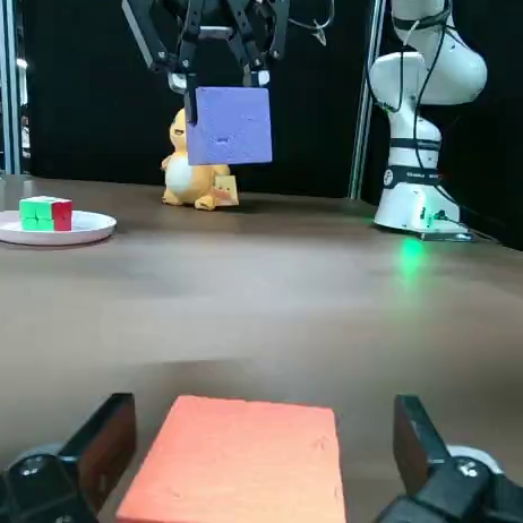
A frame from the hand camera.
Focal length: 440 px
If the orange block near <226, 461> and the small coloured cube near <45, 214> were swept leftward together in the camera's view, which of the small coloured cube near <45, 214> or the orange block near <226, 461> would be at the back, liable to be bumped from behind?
the orange block
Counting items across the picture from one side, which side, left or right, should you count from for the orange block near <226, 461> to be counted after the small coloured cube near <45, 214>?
left
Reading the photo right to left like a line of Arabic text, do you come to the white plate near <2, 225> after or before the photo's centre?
after
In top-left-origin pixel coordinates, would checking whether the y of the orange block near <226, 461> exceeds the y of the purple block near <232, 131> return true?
yes
